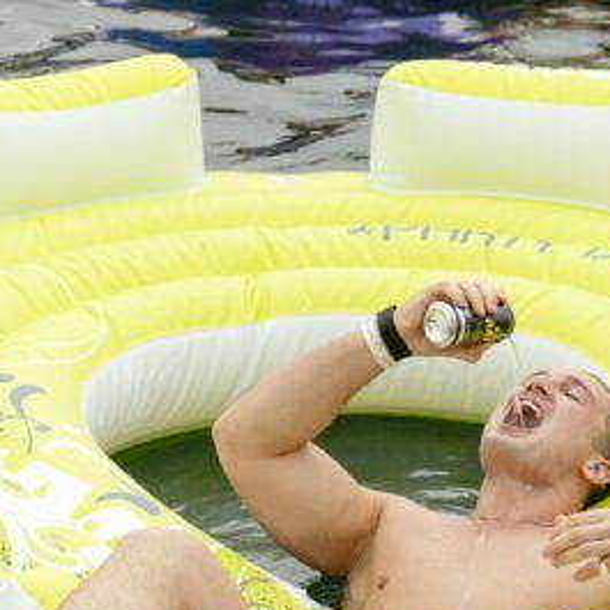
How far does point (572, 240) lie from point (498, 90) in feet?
1.38

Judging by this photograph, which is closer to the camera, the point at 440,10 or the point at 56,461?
the point at 56,461

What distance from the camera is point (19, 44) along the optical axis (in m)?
18.1

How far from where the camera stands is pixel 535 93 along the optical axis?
45.0ft

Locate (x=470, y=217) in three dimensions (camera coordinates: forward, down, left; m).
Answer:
(13.81, -0.22, -0.42)

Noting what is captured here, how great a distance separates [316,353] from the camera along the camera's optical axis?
36.2 feet

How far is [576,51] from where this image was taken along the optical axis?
1805 centimetres

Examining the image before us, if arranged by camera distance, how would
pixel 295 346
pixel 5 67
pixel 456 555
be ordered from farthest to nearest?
1. pixel 5 67
2. pixel 295 346
3. pixel 456 555

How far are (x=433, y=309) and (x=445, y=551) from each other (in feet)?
2.09

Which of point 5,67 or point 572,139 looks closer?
point 572,139

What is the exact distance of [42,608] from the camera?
32.4 feet

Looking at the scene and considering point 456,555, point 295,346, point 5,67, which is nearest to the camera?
point 456,555

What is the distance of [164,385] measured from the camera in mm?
13157

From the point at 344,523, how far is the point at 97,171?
2.54m

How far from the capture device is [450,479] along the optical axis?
1311 cm

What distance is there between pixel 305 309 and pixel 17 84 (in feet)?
3.00

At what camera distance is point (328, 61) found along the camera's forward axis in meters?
18.0

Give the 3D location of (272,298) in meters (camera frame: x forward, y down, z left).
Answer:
(13.36, -0.02, 0.08)

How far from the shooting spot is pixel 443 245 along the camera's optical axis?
13616 mm

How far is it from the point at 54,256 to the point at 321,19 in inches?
209

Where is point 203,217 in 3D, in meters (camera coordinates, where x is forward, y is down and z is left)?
(13.85, -0.22, 0.25)

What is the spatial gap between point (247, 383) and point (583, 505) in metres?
1.92

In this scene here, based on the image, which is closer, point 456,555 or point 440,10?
point 456,555
